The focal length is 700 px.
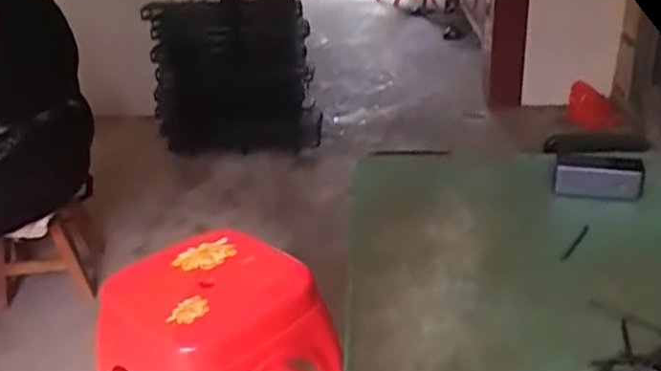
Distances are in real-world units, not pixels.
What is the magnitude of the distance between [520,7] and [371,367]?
2226 mm

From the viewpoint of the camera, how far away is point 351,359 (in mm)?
740

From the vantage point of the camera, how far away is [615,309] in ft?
2.611

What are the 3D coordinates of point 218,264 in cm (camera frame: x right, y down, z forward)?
(-18.5, 13.0, 115.1)

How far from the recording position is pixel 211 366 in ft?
3.300

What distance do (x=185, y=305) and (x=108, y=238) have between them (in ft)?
3.854

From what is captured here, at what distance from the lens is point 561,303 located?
2.603 ft

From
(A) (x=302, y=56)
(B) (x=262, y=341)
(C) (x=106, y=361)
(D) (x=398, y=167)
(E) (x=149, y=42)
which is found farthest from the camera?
(A) (x=302, y=56)

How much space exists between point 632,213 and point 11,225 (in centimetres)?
135.7

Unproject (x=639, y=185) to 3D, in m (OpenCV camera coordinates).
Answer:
(0.456, -0.001, 1.035)

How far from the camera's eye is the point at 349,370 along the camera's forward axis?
0.734 meters

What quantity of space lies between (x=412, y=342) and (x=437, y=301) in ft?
0.300

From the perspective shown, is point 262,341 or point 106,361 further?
point 106,361

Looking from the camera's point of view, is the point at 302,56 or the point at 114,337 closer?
the point at 114,337

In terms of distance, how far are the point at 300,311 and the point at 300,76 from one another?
146.3 centimetres

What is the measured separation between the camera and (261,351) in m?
1.024

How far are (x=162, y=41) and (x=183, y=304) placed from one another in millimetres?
1227

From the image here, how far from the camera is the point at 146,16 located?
1885 mm

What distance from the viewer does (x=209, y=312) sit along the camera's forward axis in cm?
104.9

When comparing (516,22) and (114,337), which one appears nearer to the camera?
(114,337)

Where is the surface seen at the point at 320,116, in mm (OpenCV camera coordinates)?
(-35, -252, 2537)

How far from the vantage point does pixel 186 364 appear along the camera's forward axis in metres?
1.006

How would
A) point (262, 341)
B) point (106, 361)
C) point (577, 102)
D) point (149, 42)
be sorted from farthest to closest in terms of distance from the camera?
point (577, 102) → point (149, 42) → point (106, 361) → point (262, 341)
